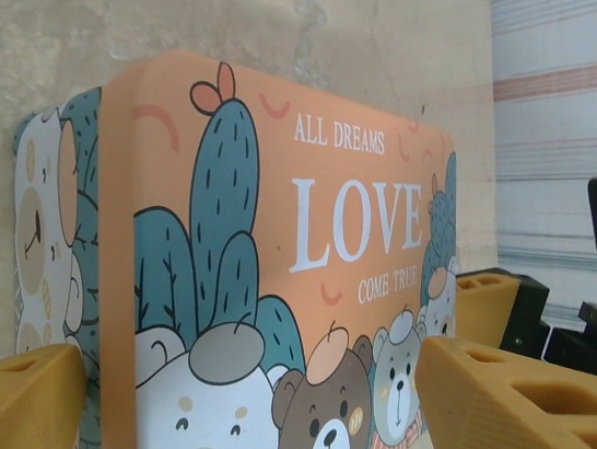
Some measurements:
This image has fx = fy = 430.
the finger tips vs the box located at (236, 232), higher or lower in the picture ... lower
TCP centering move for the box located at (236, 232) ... 0.4 centimeters left; 2.5 centimeters up
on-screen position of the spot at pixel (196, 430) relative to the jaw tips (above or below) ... below
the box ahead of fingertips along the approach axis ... 1.5 centimeters
